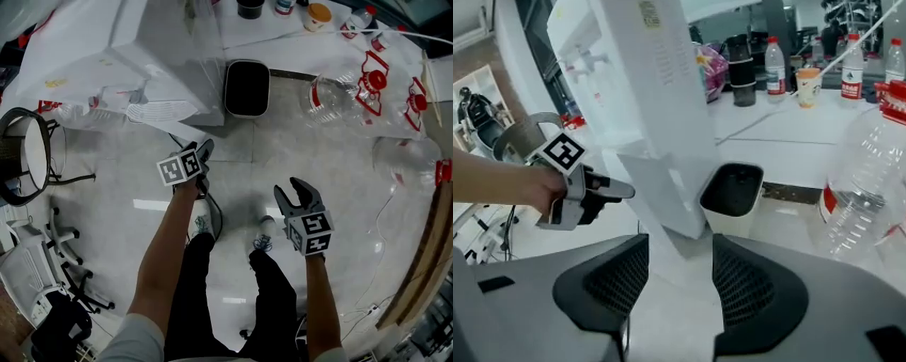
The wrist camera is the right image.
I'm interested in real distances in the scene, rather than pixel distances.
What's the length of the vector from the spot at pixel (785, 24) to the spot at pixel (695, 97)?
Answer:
48.7 cm
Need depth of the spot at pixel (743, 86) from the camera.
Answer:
49.1 cm
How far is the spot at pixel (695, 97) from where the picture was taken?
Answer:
45.2 cm
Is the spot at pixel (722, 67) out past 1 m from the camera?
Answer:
no
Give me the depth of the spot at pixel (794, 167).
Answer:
52.1 cm
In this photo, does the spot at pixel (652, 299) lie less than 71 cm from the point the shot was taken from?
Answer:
yes
